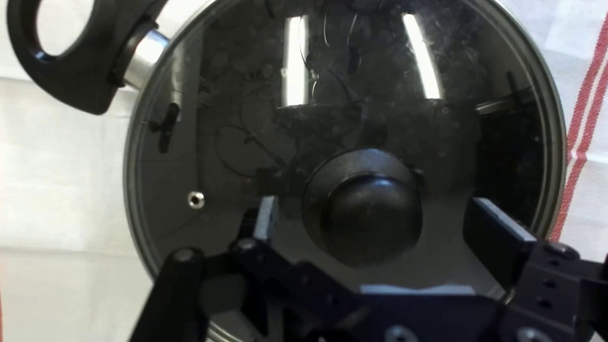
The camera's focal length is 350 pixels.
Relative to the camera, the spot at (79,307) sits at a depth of 0.346 m.
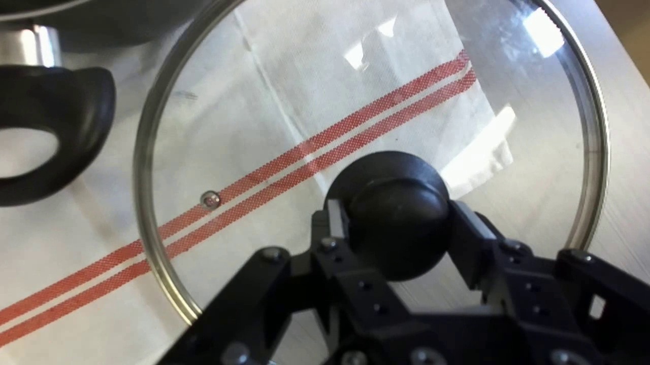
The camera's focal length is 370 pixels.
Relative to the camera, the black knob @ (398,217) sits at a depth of 0.149 m.
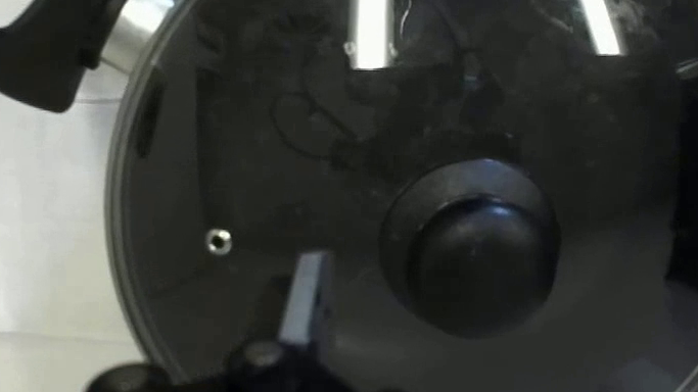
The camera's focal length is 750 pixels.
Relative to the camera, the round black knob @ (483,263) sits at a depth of 0.206 m.
